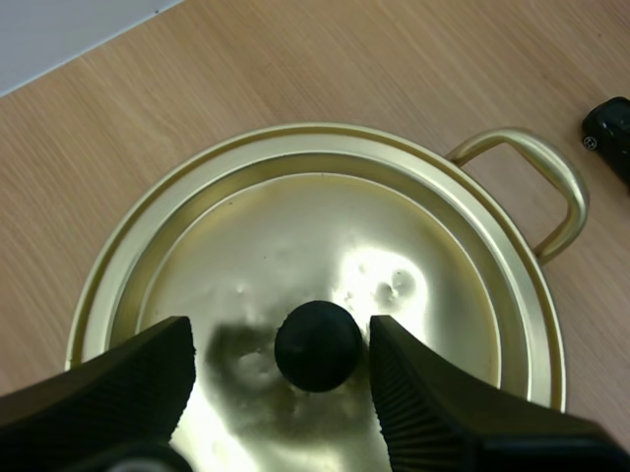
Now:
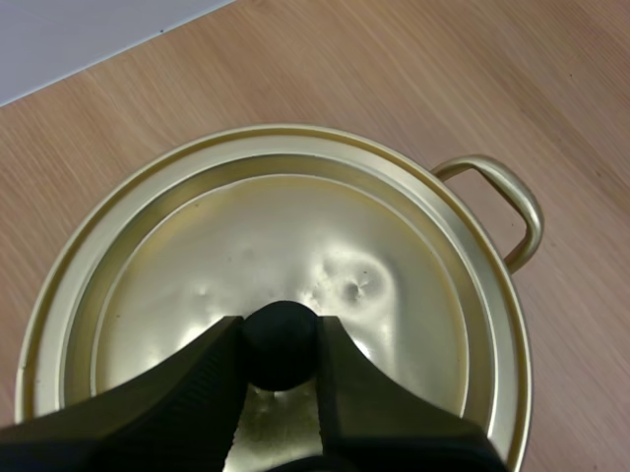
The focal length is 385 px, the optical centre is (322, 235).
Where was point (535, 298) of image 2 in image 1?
[561, 279]
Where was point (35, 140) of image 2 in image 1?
[33, 131]
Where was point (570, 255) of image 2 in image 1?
[601, 232]
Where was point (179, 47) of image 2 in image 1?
[175, 28]
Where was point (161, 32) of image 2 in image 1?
[156, 13]
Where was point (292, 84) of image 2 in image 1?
[294, 60]
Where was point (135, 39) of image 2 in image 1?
[129, 22]
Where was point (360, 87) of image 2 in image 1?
[366, 59]
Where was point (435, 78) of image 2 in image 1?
[447, 46]
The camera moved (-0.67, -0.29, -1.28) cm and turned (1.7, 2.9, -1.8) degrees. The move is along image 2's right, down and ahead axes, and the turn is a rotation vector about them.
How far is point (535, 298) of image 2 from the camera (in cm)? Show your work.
Match in image 1: (561, 279)
Lens distortion: small
With the camera's turn undone = (561, 279) rotated by (-1.7, -2.9, 1.8) degrees = (534, 296)
Disparity in y = 296 − 298 = -2 px, too small to triangulate
Depth by eye ≈ 23.2 cm
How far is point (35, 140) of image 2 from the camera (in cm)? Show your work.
Match in image 1: (33, 131)
Lens distortion: small
With the camera's turn undone = (33, 131) rotated by (-1.7, -2.9, 1.8) degrees = (7, 130)
Disparity in x = 7 − 35 = -28 px
Pixels from centre = 7 − 322 = -315 px
Depth = (focal length × move right − pixels from centre × move ahead) / disparity = (385 × (-0.67) − (-315) × (-1.28)) / (-28) = (-257.95 − 403.2) / (-28) = -661.15 / (-28) = 23.6 cm
